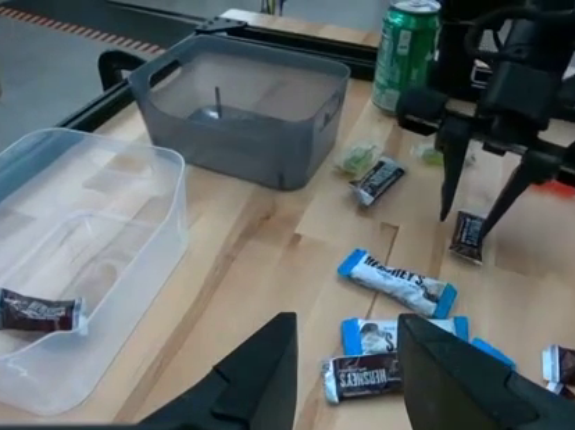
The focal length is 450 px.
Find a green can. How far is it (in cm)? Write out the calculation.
Position in the image: (410, 28)
Endpoints: (378, 51), (432, 60)
Size in the image = √((432 - 378)² + (60 - 51)²) = 55 px
Real size ≈ 6.3 cm
Distance = focal length × real size / size in the image = 450 × 6.3 / 55 = 51.5 cm
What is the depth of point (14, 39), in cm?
269.2
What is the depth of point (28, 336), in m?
0.315
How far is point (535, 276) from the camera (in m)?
0.378
